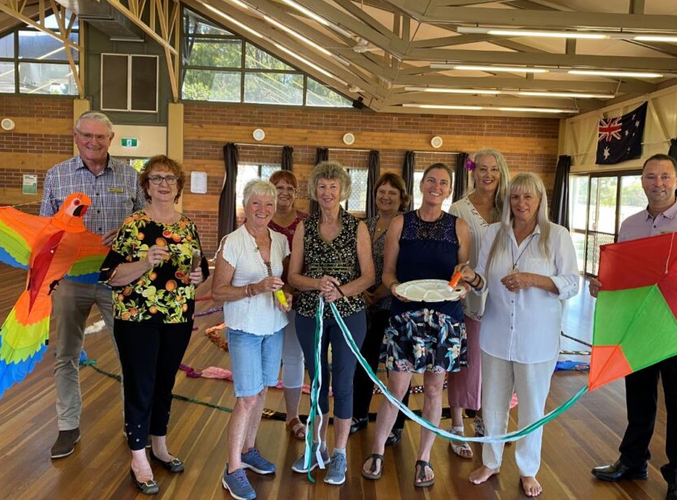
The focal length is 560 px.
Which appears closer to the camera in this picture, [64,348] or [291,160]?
[64,348]

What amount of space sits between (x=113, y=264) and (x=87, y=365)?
258 cm

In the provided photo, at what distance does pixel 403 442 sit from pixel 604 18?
4632mm

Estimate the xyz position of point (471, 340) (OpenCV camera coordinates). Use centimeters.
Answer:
(75, 52, 316)

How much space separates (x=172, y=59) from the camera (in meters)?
12.4

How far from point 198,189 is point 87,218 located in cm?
980

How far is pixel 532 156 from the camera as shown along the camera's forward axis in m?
12.7

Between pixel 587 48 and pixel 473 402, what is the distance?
6750 millimetres

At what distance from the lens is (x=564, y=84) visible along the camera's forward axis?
9.21 m

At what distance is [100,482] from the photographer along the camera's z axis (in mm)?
2808

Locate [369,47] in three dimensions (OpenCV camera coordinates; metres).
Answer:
(0.43, -2.81, 7.77)

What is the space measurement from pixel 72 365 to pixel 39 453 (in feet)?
1.71

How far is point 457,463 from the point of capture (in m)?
3.14

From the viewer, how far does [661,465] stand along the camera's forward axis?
10.1 ft

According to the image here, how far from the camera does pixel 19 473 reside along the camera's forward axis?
2892mm

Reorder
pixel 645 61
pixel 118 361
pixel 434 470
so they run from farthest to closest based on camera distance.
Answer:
pixel 645 61 > pixel 118 361 > pixel 434 470

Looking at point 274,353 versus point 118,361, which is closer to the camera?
point 274,353

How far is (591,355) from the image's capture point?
2.54 meters

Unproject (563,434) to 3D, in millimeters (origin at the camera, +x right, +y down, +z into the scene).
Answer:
(1459, 1195, 3592)

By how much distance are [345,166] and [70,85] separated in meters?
6.33

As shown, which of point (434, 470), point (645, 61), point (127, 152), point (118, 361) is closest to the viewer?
point (434, 470)

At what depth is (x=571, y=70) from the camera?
289 inches

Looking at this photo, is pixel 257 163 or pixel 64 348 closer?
pixel 64 348
